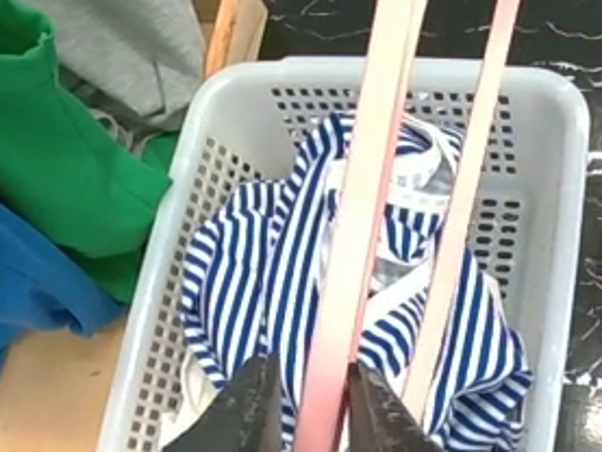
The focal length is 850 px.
How far is the pink bar at column 377, row 157 from where the picture was taken in centimeters? ~14.2 cm
Tell me the distance from the viewpoint to pixel column 179, row 77. Report lengths in centimeters. ~65.1 cm
Quick check: how far is the pink bar at column 377, row 157 from pixel column 3, row 64 in centimeters? ~31.1 cm
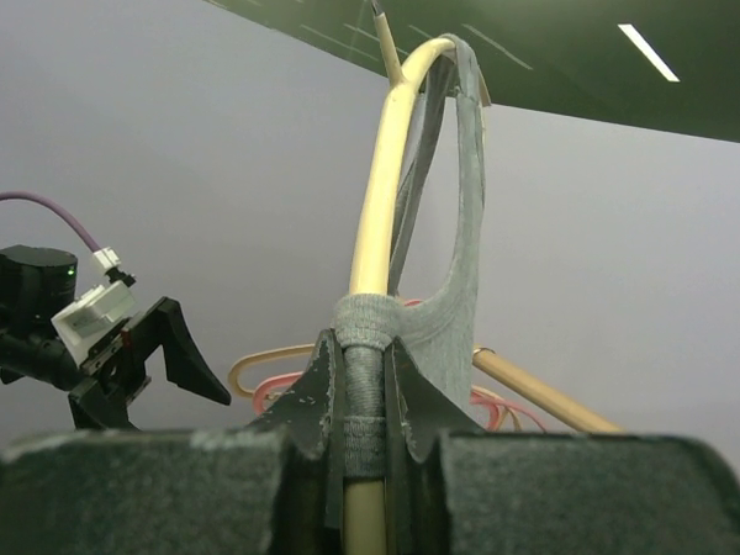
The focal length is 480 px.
How far is pixel column 596, row 110 from where the picture was taken in centimeters? ~315.2 cm
Tell me the distance from the viewpoint to pixel column 30, row 61. Report lengths in centimeters. ~69.5 cm
Quick check: how far is pixel column 57, row 70 from pixel column 62, row 69 in centimeters? ~0.7 cm
